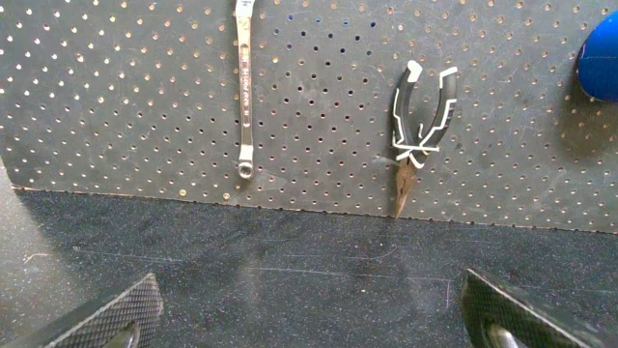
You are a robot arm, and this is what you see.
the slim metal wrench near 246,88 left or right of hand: left
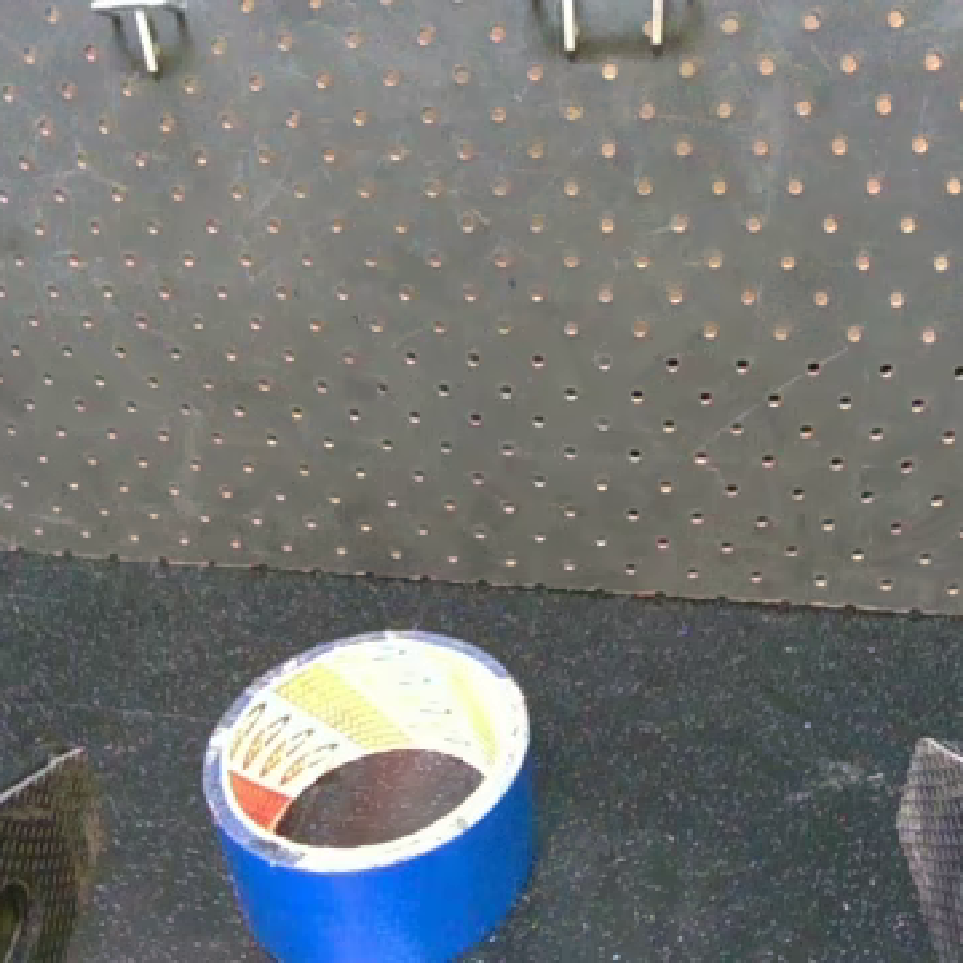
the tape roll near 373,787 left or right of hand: left
